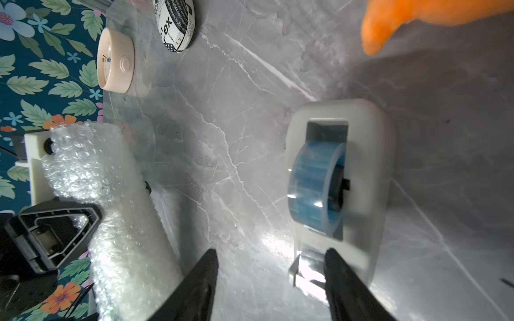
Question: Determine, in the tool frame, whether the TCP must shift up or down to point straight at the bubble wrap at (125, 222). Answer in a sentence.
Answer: To aim directly at the bubble wrap at (125, 222), the end effector must shift, in its own frame, down.

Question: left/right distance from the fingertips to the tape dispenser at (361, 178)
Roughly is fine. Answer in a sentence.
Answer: Compared with the fingertips, the tape dispenser at (361, 178) sits off to the side by 5 centimeters right.

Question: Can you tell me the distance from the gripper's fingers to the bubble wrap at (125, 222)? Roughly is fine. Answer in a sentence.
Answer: The straight-line distance between the gripper tips and the bubble wrap at (125, 222) is 18 centimeters.

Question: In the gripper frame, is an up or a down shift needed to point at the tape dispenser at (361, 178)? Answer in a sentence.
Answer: To aim directly at the tape dispenser at (361, 178), the end effector must shift, in its own frame, up.

